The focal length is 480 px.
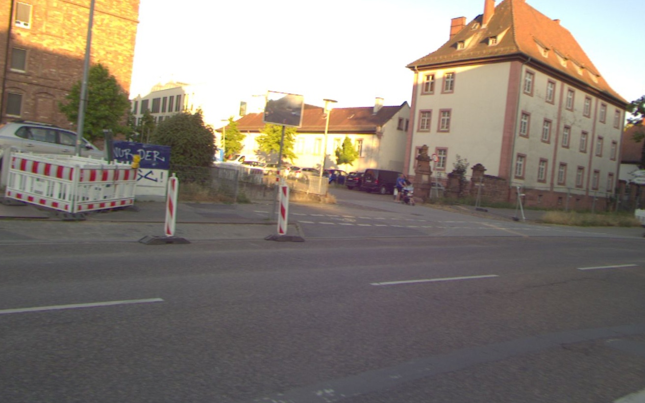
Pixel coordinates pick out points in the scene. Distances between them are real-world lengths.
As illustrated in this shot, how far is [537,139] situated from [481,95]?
605 centimetres

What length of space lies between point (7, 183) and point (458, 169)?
91.2 ft

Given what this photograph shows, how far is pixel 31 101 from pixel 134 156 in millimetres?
37295

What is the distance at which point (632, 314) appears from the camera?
6677 mm

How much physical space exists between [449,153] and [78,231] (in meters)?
36.0

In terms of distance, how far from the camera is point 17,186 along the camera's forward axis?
11.0 m

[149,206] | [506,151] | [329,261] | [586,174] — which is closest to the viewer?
[329,261]

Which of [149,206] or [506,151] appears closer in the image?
[149,206]

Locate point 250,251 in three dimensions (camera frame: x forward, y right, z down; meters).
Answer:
(9.03, -1.30, 0.89)

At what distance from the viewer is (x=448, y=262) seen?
9.97 metres

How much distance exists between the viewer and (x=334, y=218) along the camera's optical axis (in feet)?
53.2

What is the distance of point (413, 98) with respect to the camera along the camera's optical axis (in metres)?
45.0

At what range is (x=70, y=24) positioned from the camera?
148 feet

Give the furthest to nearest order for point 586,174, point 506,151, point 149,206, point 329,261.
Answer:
point 586,174 → point 506,151 → point 149,206 → point 329,261

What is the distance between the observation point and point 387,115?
5033 cm

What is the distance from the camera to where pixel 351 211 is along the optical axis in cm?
1952

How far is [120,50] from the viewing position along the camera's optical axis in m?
47.9

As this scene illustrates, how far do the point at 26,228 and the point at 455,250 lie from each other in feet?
30.1

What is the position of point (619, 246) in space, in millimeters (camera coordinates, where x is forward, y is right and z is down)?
(16845, 10641, 1554)

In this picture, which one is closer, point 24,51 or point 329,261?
point 329,261

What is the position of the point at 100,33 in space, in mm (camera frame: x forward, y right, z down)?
(46723, -21068, -15415)

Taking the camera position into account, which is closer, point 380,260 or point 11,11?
point 380,260

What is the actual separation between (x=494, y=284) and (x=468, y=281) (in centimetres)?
46
